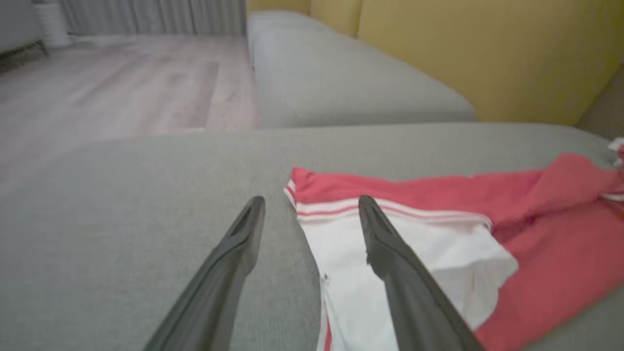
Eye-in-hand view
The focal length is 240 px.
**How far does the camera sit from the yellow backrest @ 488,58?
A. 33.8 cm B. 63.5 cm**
B. 63.5 cm

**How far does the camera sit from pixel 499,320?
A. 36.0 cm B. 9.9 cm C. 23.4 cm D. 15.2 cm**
D. 15.2 cm

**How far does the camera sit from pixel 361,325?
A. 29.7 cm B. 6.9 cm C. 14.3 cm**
C. 14.3 cm

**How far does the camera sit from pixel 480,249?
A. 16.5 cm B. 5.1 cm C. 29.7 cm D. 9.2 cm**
A. 16.5 cm

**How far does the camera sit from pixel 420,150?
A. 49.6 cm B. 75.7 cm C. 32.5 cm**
C. 32.5 cm

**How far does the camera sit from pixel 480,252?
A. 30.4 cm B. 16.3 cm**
B. 16.3 cm

